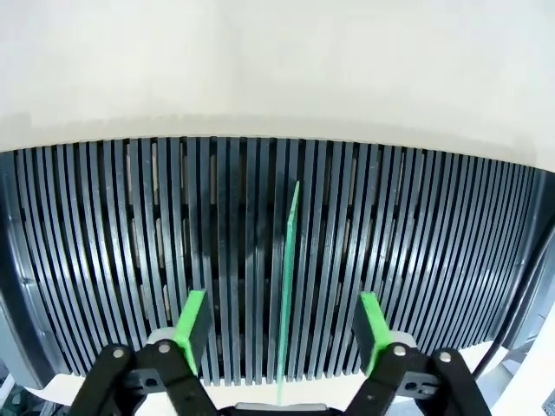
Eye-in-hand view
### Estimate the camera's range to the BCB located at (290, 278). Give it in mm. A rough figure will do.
182 mm

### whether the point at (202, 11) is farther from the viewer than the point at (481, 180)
no

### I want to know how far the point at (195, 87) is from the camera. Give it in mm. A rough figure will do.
167 mm

